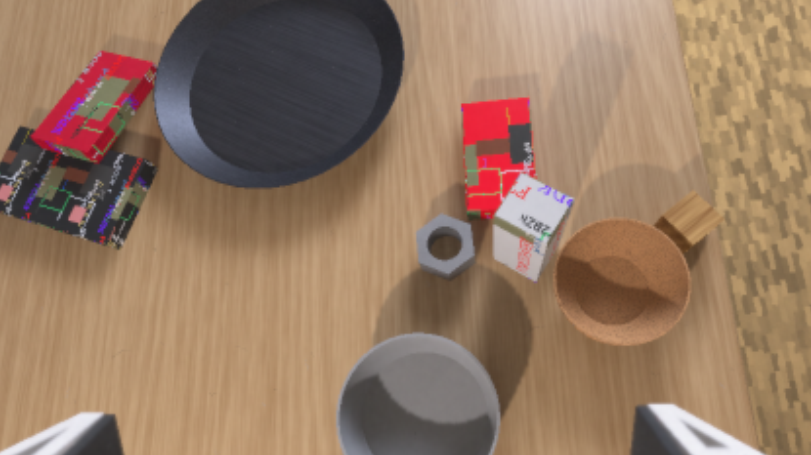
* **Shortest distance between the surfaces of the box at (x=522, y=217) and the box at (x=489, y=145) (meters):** 0.005 m
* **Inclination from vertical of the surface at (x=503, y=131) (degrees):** 90°
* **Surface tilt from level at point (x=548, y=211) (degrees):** 0°
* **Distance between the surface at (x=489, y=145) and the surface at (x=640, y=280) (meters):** 0.140 m
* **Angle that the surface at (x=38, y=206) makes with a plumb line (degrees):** 90°
